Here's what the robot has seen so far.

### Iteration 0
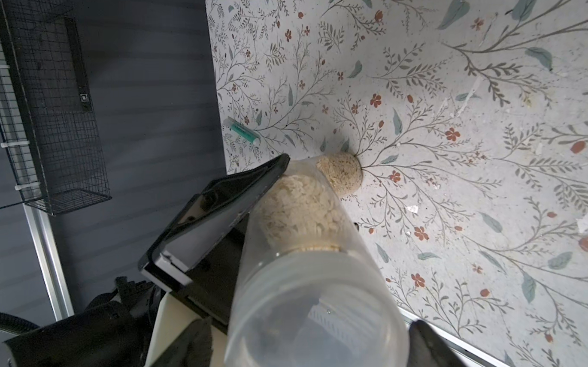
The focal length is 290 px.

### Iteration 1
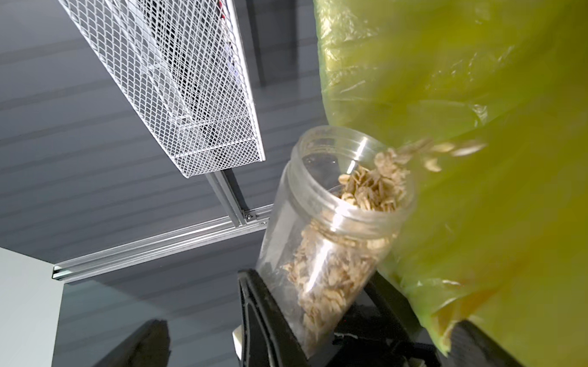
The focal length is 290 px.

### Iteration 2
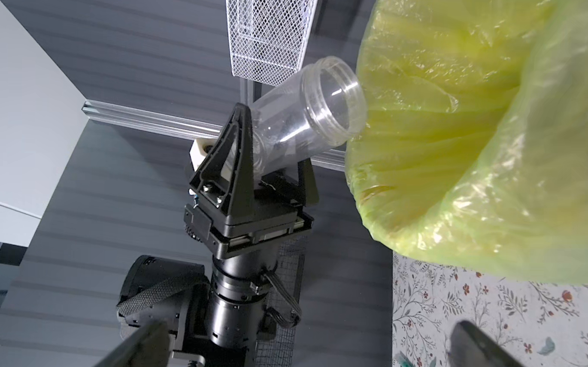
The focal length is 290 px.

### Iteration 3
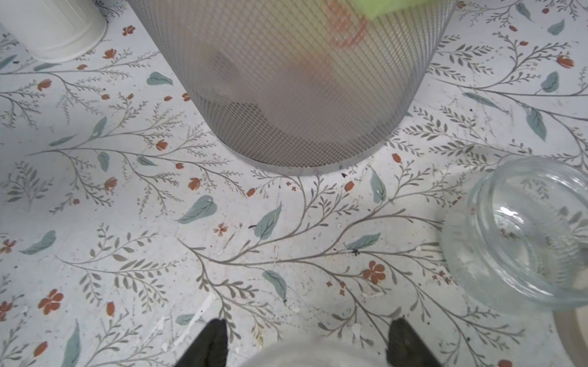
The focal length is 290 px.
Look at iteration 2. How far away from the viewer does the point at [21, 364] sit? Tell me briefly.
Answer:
Somewhere near 26.4 inches.
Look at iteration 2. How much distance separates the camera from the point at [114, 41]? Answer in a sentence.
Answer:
The depth is 24.6 inches.
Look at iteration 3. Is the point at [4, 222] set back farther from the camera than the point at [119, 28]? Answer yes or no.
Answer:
No.
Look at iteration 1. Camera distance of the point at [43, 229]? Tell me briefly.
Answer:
About 24.9 inches from the camera.
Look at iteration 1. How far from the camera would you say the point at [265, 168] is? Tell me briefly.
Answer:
Close to 25.1 inches.
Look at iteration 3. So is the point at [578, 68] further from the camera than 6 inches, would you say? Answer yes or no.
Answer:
Yes.
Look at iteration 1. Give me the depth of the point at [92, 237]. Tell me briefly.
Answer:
Roughly 27.8 inches.
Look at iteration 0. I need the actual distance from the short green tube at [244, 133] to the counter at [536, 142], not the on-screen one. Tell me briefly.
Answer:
Around 20.0 inches.
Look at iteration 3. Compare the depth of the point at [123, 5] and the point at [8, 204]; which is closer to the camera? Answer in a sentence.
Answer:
The point at [8, 204] is the nearer one.
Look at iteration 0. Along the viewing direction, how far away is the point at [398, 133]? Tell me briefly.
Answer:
Looks like 13.9 inches.
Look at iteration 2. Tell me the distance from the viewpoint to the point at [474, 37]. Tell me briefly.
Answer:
Depth: 9.5 inches.
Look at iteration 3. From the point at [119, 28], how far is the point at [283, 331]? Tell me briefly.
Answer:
Approximately 15.2 inches.
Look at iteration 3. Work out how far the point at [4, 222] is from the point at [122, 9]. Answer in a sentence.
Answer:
It's about 10.8 inches.
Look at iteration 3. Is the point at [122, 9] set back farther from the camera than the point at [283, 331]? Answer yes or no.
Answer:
Yes.
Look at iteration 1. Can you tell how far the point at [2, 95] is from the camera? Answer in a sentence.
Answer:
The depth is 14.8 inches.
